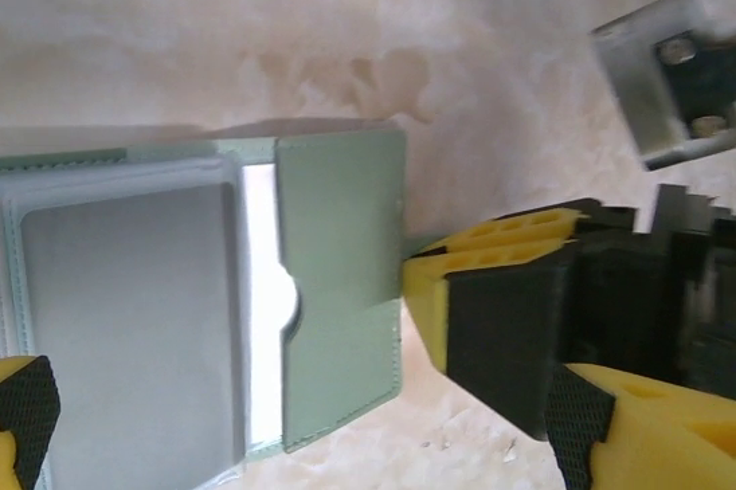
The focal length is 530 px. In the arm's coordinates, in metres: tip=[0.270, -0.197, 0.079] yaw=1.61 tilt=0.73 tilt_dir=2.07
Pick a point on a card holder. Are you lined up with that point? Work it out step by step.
Card holder: at (340, 270)
Going straight down, the gripper lands at: (151, 289)
Gap right in the picture ≈ 0.067 m
Gap up in the picture ≈ -0.006 m (measured parallel to the ground, though from here the point appears above the landing spot)
Picture right, in the arm's axes = (cos(yaw), sin(yaw)) = (cos(1.61), sin(1.61)) = (-0.039, 0.999)
Picture up, in the arm's axes = (-sin(yaw), cos(yaw)) = (-0.999, -0.039)
Move = gap right * picture right + gap up * picture up = 0.067 * (-0.039, 0.999) + (-0.006) * (-0.999, -0.039) = (0.003, 0.067) m
New position = tip + move = (0.270, -0.197) + (0.003, 0.067) = (0.273, -0.130) m
Length of the move = sqrt(0.003^2 + 0.067^2) = 0.067 m
Lined up (within 0.02 m)? 0.067 >= 0.02, so no
